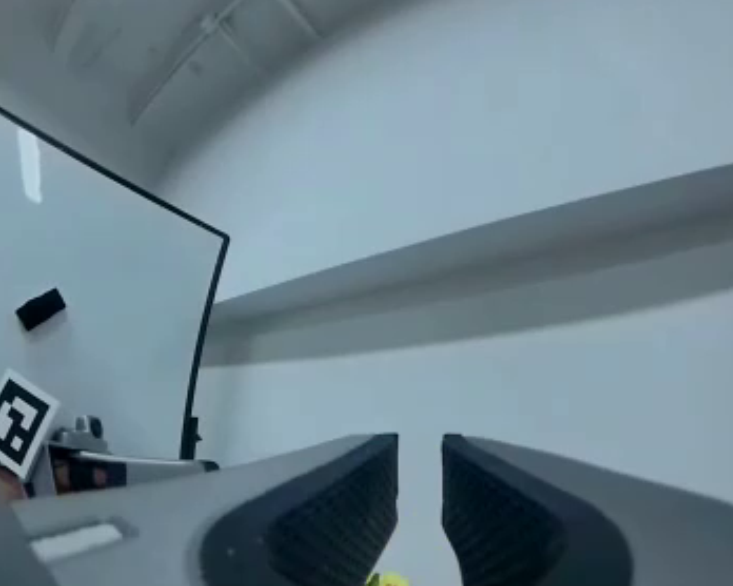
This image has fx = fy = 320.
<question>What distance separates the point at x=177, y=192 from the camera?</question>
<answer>183.6 centimetres.</answer>
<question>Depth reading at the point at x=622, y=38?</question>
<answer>47.5 centimetres.</answer>
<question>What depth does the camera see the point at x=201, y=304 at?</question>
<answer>93.9 centimetres.</answer>
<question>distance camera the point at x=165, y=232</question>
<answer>88.6 centimetres.</answer>
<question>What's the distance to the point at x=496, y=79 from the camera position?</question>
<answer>65.6 centimetres.</answer>
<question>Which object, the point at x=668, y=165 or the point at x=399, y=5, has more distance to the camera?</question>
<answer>The point at x=399, y=5.</answer>
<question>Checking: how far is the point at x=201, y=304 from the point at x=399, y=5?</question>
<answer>160.9 centimetres.</answer>
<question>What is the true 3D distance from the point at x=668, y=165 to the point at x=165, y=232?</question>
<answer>121.0 centimetres.</answer>
